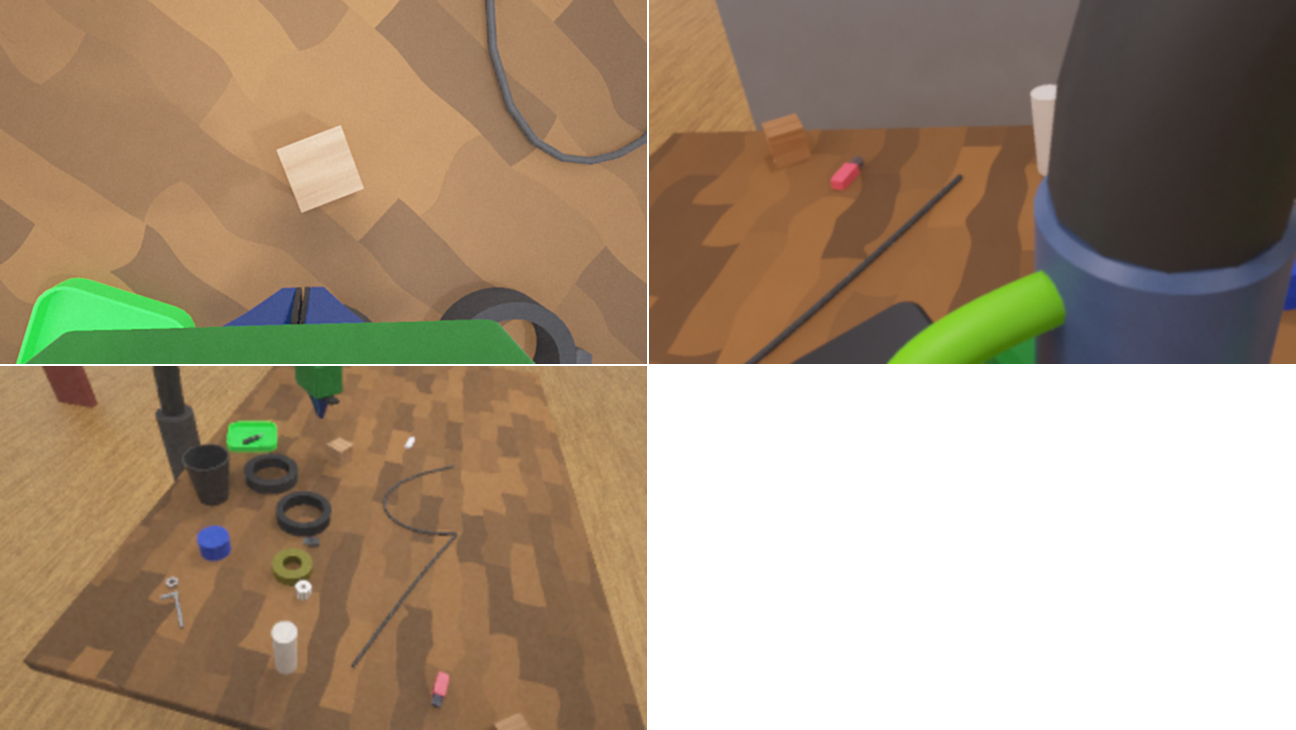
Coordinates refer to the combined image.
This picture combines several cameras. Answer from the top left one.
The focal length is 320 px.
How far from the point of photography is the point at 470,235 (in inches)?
9.63

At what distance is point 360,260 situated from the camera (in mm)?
241

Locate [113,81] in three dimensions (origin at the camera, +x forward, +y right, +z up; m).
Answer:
(0.215, -0.143, 0.068)

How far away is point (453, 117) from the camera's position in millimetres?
233

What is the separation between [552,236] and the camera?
0.249m

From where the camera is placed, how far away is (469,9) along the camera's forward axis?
0.736 feet

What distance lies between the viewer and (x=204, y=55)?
21.7cm

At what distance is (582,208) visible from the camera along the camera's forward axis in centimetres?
24.8

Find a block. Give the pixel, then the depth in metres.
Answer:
(320, 169), 0.190 metres

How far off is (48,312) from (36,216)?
2.74 inches

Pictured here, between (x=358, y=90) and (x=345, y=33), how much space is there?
0.039 m

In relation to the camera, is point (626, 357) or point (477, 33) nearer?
point (477, 33)

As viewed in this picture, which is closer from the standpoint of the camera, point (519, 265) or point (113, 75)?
point (113, 75)

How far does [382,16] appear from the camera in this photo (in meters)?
0.221

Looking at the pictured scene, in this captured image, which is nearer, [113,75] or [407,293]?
[113,75]

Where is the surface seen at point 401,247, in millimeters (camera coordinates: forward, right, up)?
(242, 59, -51)

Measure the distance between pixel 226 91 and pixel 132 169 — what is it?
0.087m

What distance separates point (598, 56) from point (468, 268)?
0.605 feet
